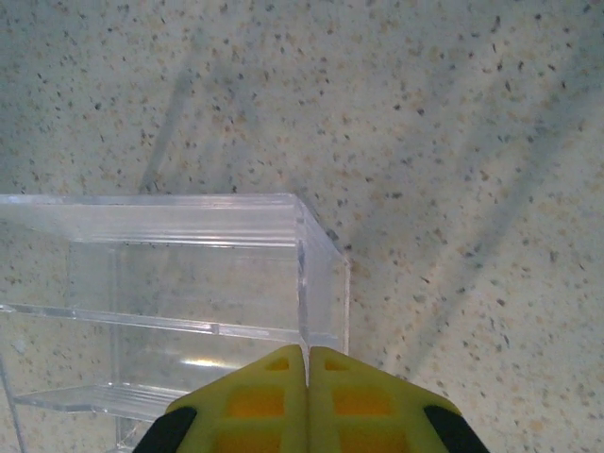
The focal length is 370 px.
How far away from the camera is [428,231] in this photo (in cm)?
13.5

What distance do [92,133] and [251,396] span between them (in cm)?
15.1

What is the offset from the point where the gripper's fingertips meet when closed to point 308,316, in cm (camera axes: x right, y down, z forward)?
(0.0, -1.2, 0.3)

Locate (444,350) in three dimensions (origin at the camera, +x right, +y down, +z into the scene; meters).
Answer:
(0.052, 0.044, 0.135)

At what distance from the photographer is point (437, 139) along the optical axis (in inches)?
5.21

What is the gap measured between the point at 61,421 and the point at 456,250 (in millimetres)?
200

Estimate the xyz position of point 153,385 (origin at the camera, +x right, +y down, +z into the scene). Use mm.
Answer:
(-68, 70, 165)

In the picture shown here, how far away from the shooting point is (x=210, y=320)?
0.511 ft

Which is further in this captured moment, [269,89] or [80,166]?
[80,166]

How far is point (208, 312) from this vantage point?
0.16 m

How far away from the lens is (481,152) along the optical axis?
0.13 metres

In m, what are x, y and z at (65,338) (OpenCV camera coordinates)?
(-0.115, 0.052, 0.177)

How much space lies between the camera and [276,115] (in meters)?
0.15

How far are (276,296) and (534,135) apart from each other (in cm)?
11.0

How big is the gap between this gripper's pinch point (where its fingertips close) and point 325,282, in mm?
38

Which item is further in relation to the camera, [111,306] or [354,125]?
[111,306]

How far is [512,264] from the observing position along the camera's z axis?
12.8 centimetres

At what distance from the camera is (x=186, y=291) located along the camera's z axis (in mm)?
158

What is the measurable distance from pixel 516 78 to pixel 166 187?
0.461 ft

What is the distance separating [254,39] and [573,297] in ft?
0.49

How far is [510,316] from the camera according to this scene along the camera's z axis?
5.10 inches

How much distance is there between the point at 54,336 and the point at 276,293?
0.12 meters

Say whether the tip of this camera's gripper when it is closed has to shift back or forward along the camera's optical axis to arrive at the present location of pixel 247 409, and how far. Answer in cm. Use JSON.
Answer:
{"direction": "back", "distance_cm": 2.2}

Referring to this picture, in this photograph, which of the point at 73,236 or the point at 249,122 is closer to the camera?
the point at 249,122

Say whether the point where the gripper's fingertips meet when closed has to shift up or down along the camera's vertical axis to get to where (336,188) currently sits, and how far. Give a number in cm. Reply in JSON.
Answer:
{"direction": "up", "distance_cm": 5.1}
